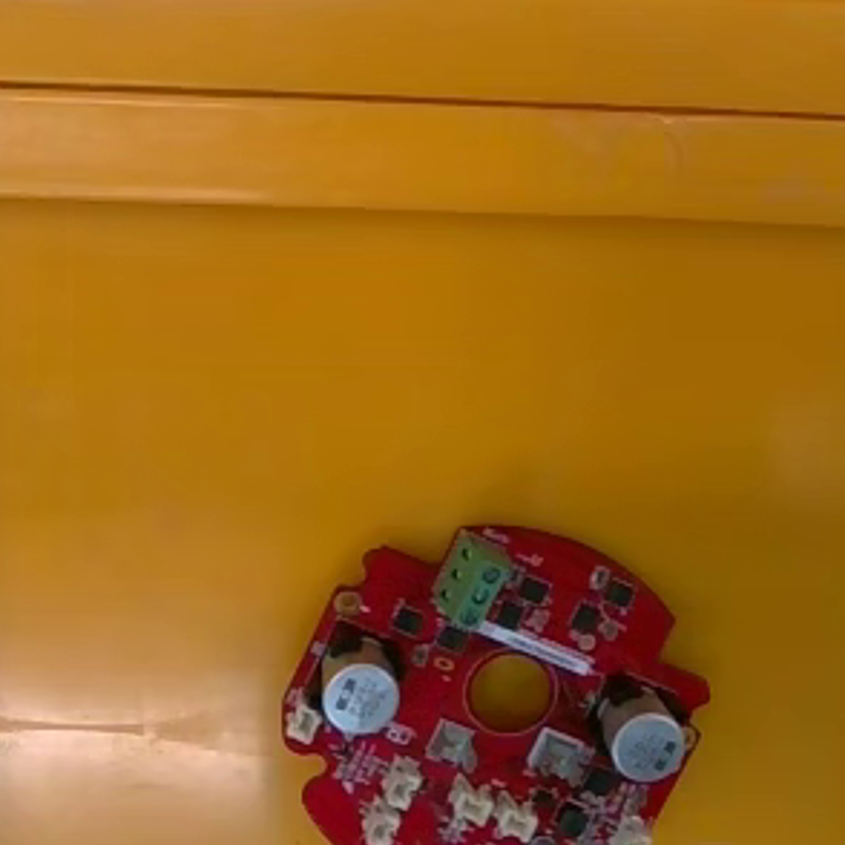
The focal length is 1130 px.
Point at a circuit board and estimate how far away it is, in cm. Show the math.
Pixel: (492, 714)
Edges: (318, 630), (662, 802)
Span in the image = √((662 − 318)² + (802 − 630)²) = 385 px
Real span ≈ 8.9 cm
Distance = focal length × real span ÷ span in the image = 1130 × 8.9 ÷ 385 = 26.1 cm
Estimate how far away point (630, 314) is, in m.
0.232
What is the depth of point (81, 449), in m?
0.241
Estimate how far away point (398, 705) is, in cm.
25.0
